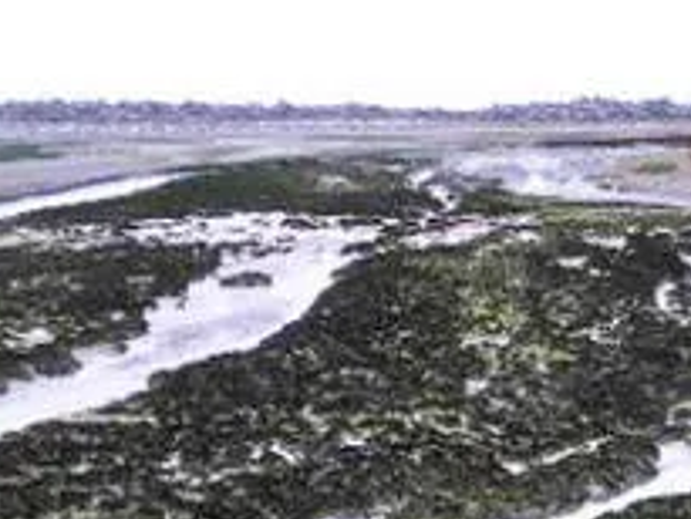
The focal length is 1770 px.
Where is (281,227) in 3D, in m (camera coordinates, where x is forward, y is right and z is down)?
(44.48, -1.53, -0.77)

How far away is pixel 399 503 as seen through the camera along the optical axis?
17.3 metres

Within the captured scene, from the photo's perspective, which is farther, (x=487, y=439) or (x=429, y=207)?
(x=429, y=207)

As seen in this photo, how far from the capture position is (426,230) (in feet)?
137

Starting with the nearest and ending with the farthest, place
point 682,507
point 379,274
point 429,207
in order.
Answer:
1. point 682,507
2. point 379,274
3. point 429,207

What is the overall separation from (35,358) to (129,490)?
7539 mm

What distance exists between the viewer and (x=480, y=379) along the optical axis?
22.8 metres

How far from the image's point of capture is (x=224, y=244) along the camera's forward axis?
39.9m

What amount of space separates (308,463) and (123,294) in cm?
1268

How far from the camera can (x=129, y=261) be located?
35845mm

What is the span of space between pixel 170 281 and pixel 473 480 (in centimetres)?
1568

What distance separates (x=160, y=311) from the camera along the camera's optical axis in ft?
98.3

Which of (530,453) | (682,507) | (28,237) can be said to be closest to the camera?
(682,507)

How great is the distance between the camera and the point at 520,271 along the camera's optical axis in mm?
32266

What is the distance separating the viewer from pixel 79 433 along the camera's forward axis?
64.8 feet

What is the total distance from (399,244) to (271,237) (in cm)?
461

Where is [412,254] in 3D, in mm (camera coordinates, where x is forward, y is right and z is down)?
(35225, 1331, -100)

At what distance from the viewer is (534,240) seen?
37325 mm

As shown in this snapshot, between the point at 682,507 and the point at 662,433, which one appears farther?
the point at 662,433

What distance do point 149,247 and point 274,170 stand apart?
32658mm

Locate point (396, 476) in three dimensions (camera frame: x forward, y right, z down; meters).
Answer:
(18.03, 0.51, 2.20)

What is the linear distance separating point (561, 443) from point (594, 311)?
28.6 feet
